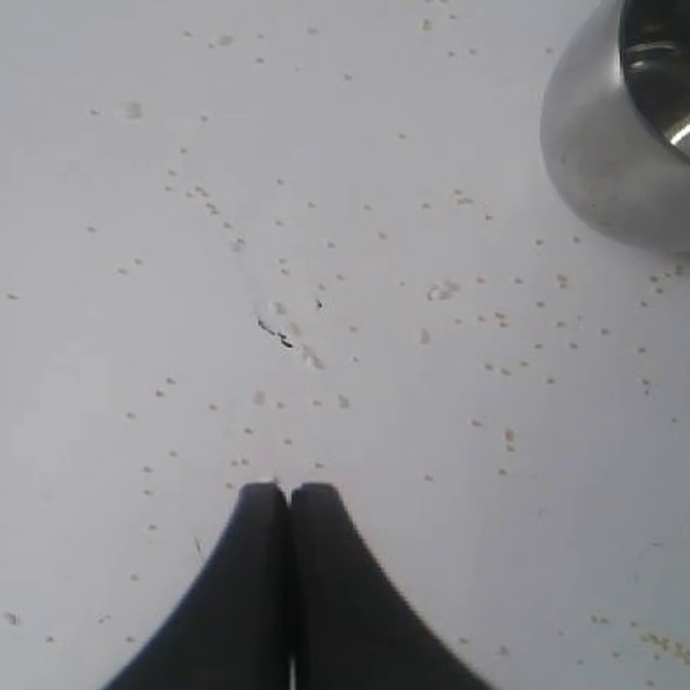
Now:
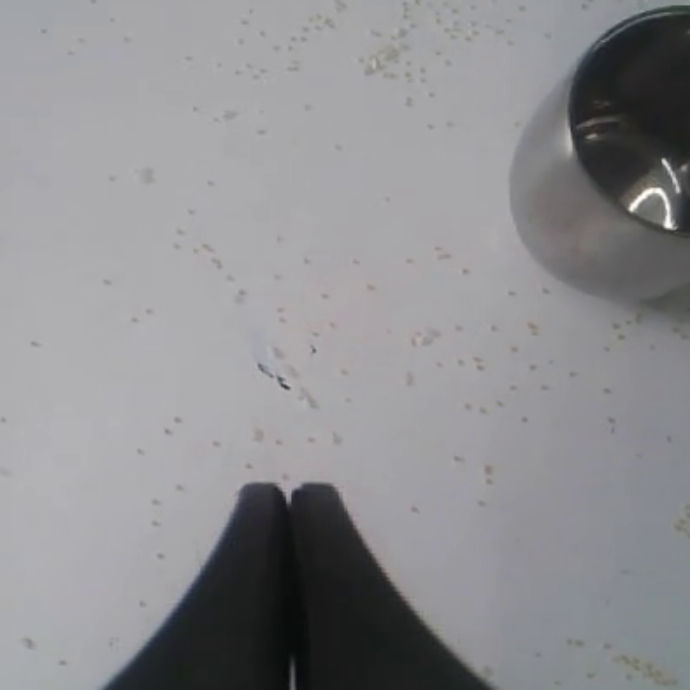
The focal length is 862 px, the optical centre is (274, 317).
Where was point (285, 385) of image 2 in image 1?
[287, 343]
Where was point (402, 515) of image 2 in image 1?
[415, 484]
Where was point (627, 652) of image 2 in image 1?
[656, 631]
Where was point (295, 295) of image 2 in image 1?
[299, 245]
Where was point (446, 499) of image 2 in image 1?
[463, 468]
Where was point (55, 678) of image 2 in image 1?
[42, 656]
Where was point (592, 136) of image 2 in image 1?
[638, 64]
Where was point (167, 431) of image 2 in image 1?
[159, 393]
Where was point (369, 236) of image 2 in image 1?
[381, 178]
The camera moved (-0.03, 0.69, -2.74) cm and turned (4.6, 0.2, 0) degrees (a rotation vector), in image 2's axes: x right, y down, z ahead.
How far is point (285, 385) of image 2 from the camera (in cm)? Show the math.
In image 1: (287, 343)
Lens distortion: small
Without the rotation = (287, 343) rotated by (-4.6, -0.2, 0) degrees = (284, 413)
Parallax in y = 413 - 385 = 28 px
Pixels from centre = 413 - 317 = 96 px
Depth = (focal length * move down - pixels from centre * move ahead) / parallax = (862 * 0.69 - 96 * (-2.74)) / 28 = (594.78 - (-263.04)) / 28 = 857.82 / 28 = 30.6 cm
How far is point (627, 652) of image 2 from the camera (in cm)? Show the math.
In image 1: (656, 631)
Lens distortion: small
Without the rotation = (656, 631) rotated by (-4.6, -0.2, 0) degrees = (665, 711)
Parallax in y = 711 - 652 = 59 px
Pixels from centre = 711 - 317 = 394 px
Depth = (focal length * move down - pixels from centre * move ahead) / parallax = (862 * 0.69 - 394 * (-2.74)) / 59 = (594.78 - (-1079.56)) / 59 = 1674.34 / 59 = 28.4 cm
